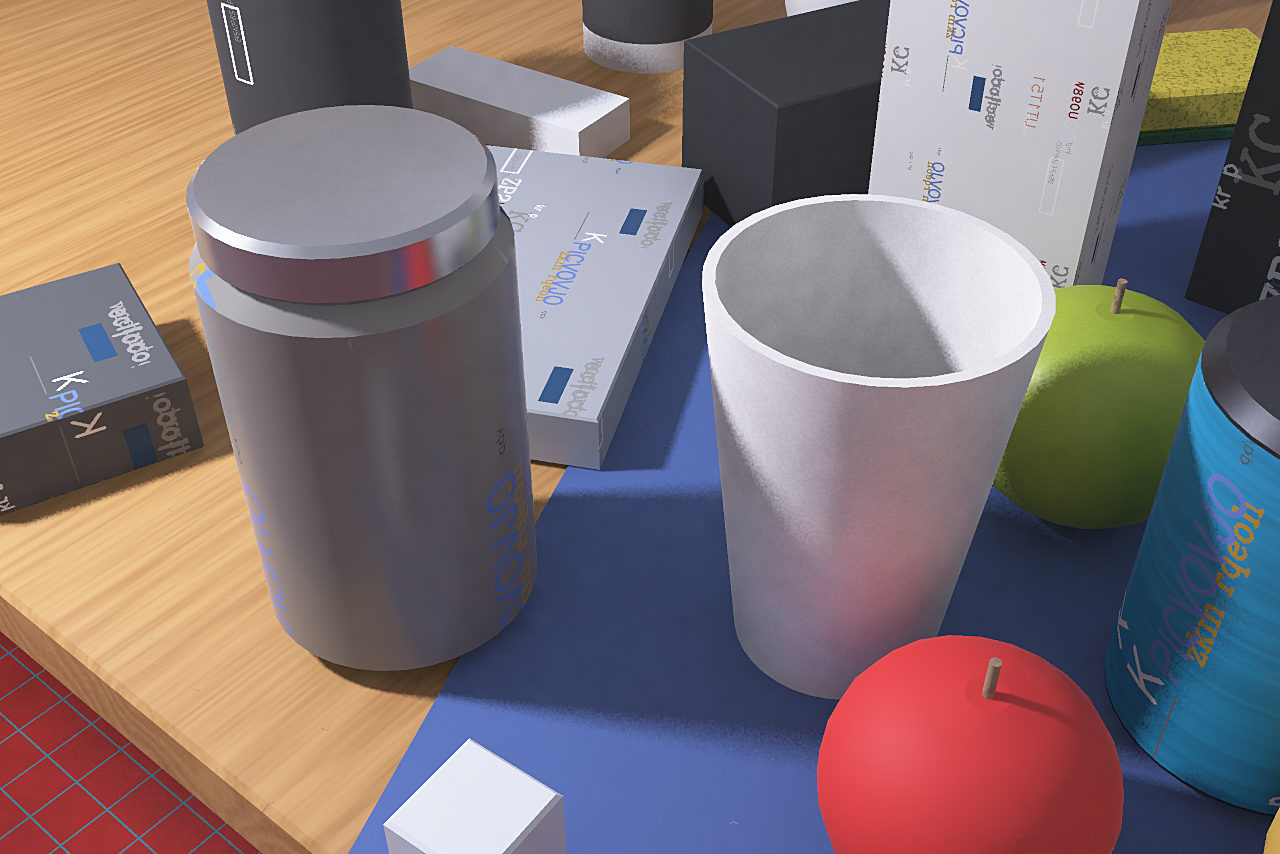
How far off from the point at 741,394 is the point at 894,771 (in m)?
0.087

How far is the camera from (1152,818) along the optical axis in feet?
1.096

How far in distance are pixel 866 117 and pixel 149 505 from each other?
29.0cm

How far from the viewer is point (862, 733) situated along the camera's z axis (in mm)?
291

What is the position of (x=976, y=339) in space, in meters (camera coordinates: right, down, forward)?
(0.084, -0.022, 0.342)

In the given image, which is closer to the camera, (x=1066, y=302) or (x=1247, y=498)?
(x=1247, y=498)

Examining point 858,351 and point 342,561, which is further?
point 858,351

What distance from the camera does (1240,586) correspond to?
29.8 centimetres

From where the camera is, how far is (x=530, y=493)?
0.371 m

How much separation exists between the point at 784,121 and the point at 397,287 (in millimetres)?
240

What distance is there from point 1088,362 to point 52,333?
12.75 inches

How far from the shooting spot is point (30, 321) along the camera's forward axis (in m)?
0.453

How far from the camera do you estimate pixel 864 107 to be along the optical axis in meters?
0.511

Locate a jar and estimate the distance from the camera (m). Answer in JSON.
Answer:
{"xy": [371, 378], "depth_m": 0.303}

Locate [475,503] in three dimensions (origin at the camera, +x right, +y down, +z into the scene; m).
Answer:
(-0.041, 0.019, 0.340)

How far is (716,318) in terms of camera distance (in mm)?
302

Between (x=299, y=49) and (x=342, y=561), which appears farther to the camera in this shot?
(x=299, y=49)

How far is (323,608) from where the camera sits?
0.352m

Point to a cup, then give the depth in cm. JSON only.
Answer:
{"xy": [855, 453], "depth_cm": 29.7}
